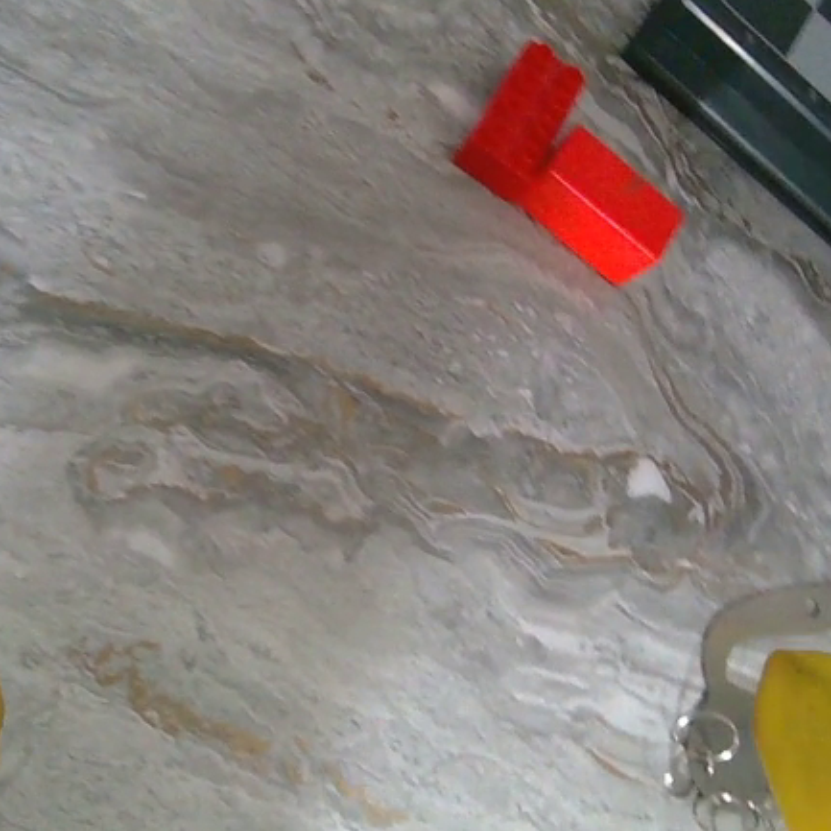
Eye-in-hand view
Input: Robot, how far up or down in your own frame do you need to shift to line up with the chessboard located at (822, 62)?
(1) up 7.0 cm (2) down 7.0 cm
Output: (1) up 7.0 cm
Input: lateral offset of the chessboard from the end effector's fingertips.
(1) right 20.9 cm (2) left 20.9 cm
Output: (1) right 20.9 cm
Input: Determine if the end effector, advanced 70 cm along its pointing direction, would still be short of the chessboard.
(1) No (2) Yes
Output: (1) No
